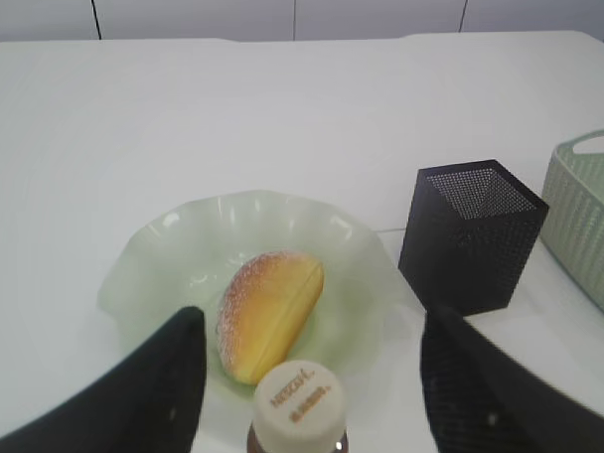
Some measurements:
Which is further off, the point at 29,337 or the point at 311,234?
My answer is the point at 311,234.
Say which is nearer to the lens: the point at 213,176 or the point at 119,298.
Should be the point at 119,298.
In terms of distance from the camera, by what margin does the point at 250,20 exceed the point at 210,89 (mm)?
Around 265 mm, I think.
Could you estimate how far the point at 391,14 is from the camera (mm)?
Looks like 1068 mm.
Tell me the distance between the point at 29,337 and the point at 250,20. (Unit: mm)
roughly 825 mm
